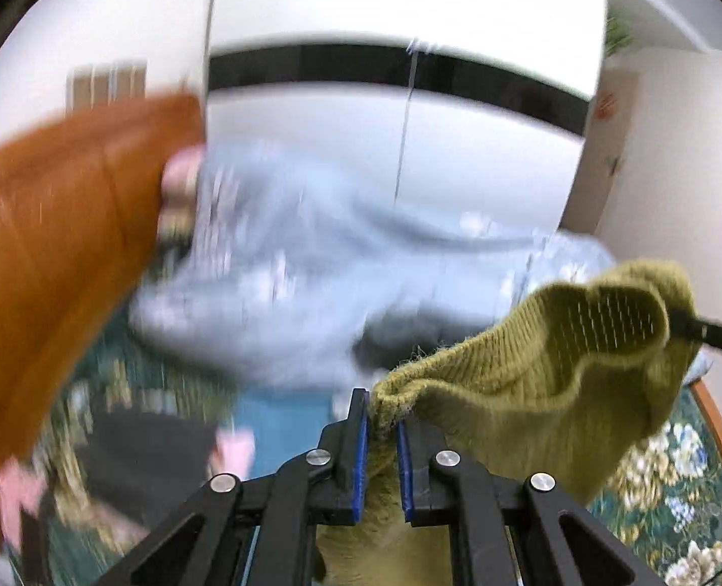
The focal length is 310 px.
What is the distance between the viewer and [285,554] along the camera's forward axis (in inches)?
1.72

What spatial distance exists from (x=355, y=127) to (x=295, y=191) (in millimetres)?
619

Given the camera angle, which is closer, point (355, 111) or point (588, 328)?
point (588, 328)

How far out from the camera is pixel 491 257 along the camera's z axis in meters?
1.068

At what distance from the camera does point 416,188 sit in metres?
1.404

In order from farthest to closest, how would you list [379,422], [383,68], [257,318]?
[383,68] → [257,318] → [379,422]

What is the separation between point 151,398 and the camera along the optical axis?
546 millimetres

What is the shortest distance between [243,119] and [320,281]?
976mm

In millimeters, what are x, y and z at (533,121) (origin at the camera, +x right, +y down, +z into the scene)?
(816, -853, 1154)

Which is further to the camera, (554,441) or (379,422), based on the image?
(554,441)

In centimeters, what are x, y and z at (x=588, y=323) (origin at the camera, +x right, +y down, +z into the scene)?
(13.4, 1.6, 14.5)

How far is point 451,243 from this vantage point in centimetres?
107.8

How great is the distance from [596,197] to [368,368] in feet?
8.824

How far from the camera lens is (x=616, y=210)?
1.781m

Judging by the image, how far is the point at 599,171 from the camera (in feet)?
6.322

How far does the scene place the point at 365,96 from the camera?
1.167m

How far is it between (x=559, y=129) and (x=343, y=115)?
3.501 ft

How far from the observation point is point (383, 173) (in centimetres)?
136.9

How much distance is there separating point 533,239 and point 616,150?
167.4 cm

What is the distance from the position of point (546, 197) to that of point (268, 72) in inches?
59.48

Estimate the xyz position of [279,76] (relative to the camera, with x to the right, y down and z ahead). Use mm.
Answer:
(-374, -976, 1098)

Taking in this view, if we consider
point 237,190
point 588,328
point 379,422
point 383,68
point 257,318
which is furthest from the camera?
point 383,68
